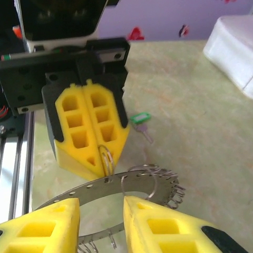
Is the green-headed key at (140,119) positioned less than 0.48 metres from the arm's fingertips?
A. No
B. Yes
B. Yes
